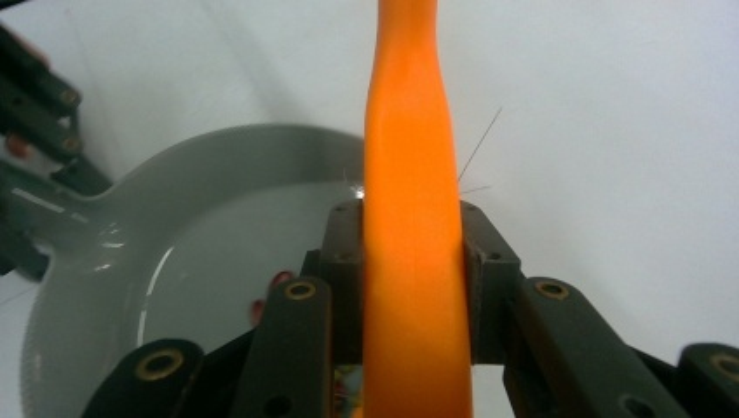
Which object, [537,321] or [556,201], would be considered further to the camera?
[556,201]

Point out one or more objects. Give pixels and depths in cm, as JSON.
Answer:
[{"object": "spatula handle", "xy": [410, 201], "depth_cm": 8.9}, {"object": "pan", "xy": [201, 201], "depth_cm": 20.2}]

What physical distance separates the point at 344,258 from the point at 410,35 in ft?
0.225

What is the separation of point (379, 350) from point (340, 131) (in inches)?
6.43

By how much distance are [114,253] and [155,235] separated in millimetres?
22

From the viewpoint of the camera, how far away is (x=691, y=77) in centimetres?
22.2

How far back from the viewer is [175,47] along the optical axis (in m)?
0.264

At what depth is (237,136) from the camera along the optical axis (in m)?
0.193

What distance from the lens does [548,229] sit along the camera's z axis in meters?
0.189

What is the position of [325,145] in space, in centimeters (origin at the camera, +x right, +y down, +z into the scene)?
(-2.5, -3.6, 21.4)

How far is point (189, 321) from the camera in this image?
0.599 feet

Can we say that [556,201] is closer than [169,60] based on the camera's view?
Yes

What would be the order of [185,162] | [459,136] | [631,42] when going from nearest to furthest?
[185,162], [459,136], [631,42]

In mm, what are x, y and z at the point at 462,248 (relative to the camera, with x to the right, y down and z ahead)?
(21, 9, 85)

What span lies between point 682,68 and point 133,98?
0.343 meters

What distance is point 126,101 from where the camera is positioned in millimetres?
246

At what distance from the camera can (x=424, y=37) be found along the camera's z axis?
0.108 m

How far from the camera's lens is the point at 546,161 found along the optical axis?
0.672ft
